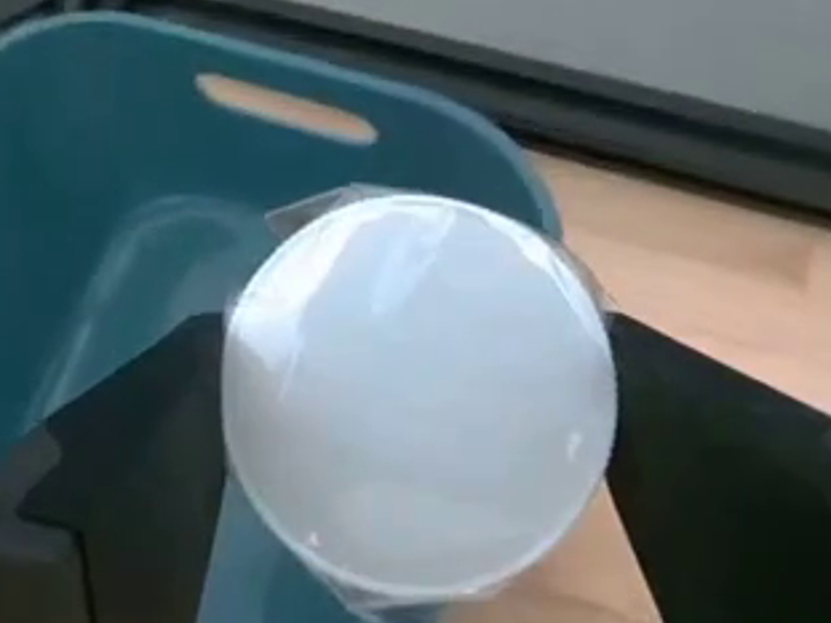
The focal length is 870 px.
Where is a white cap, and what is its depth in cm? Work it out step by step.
Location: (255, 453)
Edge pixels: (419, 193), (419, 602)
Span in pixels = 602 - 193 = 409 px
Actual span ≈ 4.8 cm
Distance = focal length · actual span / span in pixels = 870 · 4.8 / 409 = 10.2 cm
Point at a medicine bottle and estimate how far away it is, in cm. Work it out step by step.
Location: (415, 397)
Edge pixels: (419, 193), (419, 602)
Span in pixels = 602 - 193 = 409 px
Actual span ≈ 4.8 cm
Distance = focal length · actual span / span in pixels = 870 · 4.8 / 409 = 10.2 cm
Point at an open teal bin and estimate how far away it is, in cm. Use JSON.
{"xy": [12, 255], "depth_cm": 22.7}
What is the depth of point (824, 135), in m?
0.230
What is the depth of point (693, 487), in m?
0.080
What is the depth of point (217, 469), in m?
0.095
